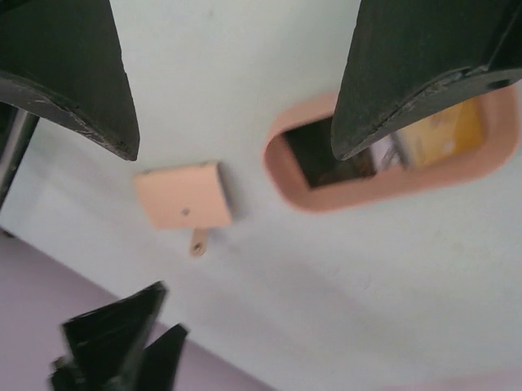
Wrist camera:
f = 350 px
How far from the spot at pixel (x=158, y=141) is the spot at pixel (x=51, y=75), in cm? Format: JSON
{"result_cm": 30.8}
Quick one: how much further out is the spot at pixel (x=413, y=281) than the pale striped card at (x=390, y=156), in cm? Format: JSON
{"result_cm": 12.1}
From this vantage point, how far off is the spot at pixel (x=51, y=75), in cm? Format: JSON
{"result_cm": 7.3}
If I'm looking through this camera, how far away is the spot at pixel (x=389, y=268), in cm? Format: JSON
{"result_cm": 44.1}
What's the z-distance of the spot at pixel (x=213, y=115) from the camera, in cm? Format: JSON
{"result_cm": 34.1}
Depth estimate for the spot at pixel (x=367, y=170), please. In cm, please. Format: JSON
{"result_cm": 33.7}
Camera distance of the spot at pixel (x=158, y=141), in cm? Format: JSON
{"result_cm": 37.3}
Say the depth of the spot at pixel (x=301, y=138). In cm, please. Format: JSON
{"result_cm": 32.8}
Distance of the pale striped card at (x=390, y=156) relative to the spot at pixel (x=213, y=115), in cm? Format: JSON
{"result_cm": 16.9}
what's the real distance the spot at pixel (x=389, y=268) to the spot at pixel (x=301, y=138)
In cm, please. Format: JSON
{"result_cm": 21.7}
